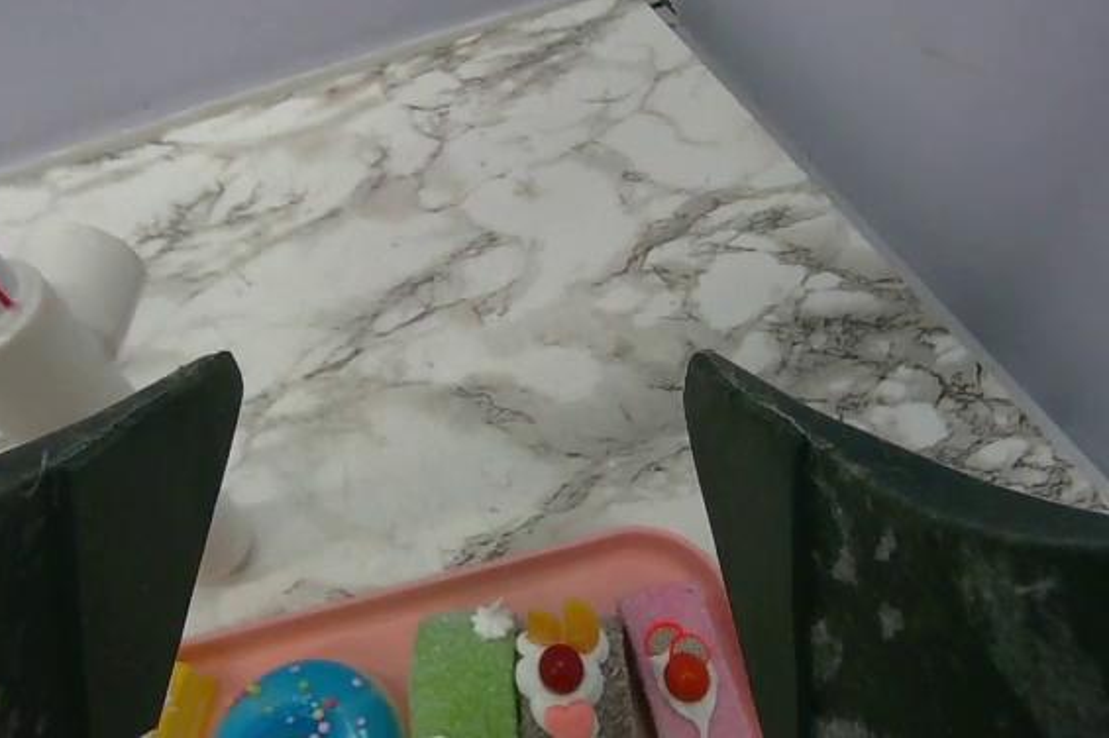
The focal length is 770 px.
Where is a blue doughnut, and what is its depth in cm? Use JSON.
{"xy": [313, 697], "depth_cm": 25.4}
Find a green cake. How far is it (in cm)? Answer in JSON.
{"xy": [462, 670], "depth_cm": 24.0}
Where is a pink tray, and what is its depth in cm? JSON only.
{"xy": [366, 631], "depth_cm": 29.4}
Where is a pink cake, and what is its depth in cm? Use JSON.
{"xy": [691, 693], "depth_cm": 23.1}
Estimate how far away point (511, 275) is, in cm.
40.2
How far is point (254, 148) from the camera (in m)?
0.497
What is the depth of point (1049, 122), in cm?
30.8
